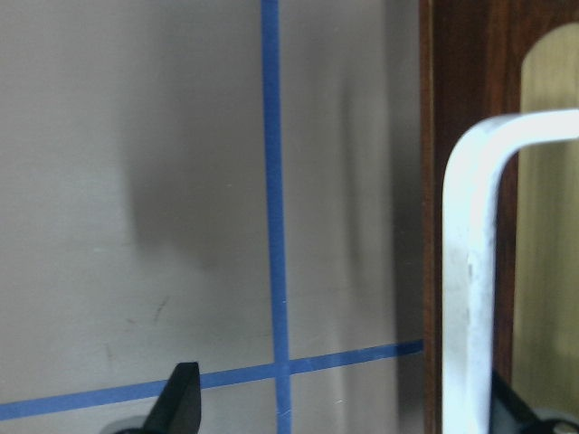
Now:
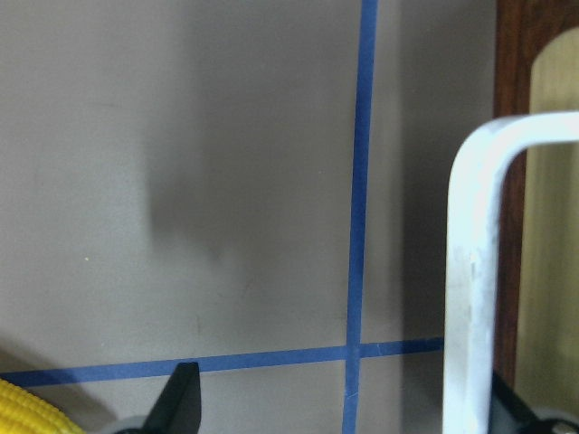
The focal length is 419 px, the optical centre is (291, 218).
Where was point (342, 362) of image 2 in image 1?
[271, 380]
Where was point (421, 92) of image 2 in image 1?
[334, 95]
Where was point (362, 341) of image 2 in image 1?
[291, 357]
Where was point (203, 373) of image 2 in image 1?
[119, 404]
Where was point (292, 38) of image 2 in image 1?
[187, 44]
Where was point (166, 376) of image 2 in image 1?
[79, 409]
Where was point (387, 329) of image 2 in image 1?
[317, 343]
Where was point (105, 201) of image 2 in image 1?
out of view
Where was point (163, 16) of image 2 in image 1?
[38, 27]
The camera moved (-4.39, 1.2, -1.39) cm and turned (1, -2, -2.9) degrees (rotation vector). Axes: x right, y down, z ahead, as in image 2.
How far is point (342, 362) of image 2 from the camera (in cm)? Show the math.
Same point in image 1: (271, 380)
Lens distortion: small
With the camera's turn undone = (271, 380) rotated by (-1, 2, 2.9) degrees = (277, 387)
Disparity in x = 277 − 342 = -65 px
Pixels from centre = 277 − 291 = -14 px
Depth = (focal length × move right − pixels from centre × move ahead) / disparity = (419 × (-4.39) − (-14) × (-1.39)) / (-65) = (-1839.41 − 19.46) / (-65) = -1858.87 / (-65) = 28.6 cm
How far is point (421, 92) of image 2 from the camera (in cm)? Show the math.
Same point in image 1: (334, 95)
Lens distortion: small
With the camera's turn undone = (334, 95) rotated by (-1, 2, 2.9) degrees = (355, 105)
Disparity in x = 355 − 421 = -66 px
Pixels from centre = 355 − 291 = 64 px
Depth = (focal length × move right − pixels from centre × move ahead) / disparity = (419 × (-4.39) − 64 × (-1.39)) / (-66) = (-1839.41 − (-88.96)) / (-66) = -1750.45 / (-66) = 26.5 cm
